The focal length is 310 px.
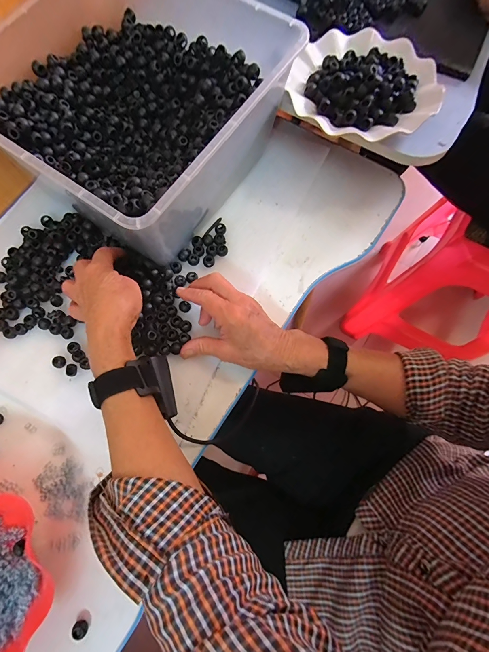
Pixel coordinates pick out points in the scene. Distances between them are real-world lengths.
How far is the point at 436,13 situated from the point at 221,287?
0.540 m

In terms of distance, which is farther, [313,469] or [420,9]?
[420,9]

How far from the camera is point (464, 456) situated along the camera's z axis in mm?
409

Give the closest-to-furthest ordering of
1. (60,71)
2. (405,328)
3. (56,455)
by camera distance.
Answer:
(56,455) → (60,71) → (405,328)

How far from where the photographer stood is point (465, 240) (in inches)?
26.60

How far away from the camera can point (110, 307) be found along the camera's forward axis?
28.5 cm

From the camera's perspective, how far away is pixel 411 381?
34.2cm

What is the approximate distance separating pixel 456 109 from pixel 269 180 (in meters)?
0.242

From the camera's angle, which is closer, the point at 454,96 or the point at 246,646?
the point at 246,646

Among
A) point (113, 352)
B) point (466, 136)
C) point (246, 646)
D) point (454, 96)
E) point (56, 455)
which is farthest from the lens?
point (466, 136)

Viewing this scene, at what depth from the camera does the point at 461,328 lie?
116.6 centimetres

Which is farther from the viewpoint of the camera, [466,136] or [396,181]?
[466,136]

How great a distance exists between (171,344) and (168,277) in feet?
0.284

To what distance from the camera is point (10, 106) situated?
37.3cm

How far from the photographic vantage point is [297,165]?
1.588ft

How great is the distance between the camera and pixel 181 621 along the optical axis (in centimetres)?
17.8

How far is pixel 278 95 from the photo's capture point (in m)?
0.425

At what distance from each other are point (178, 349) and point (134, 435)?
0.148m

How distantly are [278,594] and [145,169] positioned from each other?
48.3 cm

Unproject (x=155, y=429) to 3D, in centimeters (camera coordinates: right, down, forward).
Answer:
(-7.8, 9.1, 25.2)

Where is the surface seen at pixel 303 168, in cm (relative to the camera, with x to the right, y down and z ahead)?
(8.3, -22.7, 48.3)

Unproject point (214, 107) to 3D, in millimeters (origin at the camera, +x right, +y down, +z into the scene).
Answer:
(-42, -273, 409)

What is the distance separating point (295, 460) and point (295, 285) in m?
0.256
